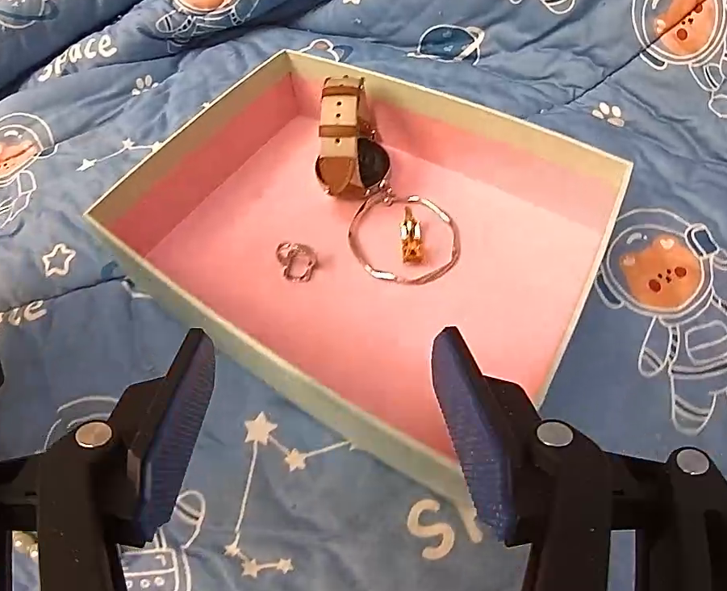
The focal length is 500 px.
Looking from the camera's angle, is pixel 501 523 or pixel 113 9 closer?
pixel 501 523

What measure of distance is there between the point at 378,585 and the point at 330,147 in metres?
0.181

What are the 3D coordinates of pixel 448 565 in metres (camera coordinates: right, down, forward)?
(0.032, 0.100, 0.161)

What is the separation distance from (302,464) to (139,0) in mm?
347

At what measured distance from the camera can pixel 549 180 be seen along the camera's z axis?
0.222m

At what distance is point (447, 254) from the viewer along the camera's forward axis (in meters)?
0.231

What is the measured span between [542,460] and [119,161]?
0.286 metres

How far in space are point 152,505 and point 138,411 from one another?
0.021 metres

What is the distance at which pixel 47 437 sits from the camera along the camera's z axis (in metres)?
0.187

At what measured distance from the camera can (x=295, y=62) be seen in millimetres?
257

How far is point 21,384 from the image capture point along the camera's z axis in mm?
199

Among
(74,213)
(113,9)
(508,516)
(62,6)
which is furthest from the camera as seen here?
(113,9)

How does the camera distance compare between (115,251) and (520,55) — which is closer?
(115,251)

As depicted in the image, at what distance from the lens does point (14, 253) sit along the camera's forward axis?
0.238 m

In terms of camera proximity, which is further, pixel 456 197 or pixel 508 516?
pixel 456 197

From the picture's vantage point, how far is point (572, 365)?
0.196 meters

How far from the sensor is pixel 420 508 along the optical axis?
0.173 metres

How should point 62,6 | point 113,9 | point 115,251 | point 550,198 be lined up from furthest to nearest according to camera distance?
point 113,9, point 62,6, point 550,198, point 115,251

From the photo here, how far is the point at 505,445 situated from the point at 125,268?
199 millimetres

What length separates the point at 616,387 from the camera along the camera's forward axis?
0.187 metres

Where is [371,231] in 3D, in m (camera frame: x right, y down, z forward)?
(0.004, -0.031, 0.242)

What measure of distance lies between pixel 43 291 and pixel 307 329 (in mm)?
146

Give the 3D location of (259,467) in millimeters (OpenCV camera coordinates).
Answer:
(-39, 69, 184)
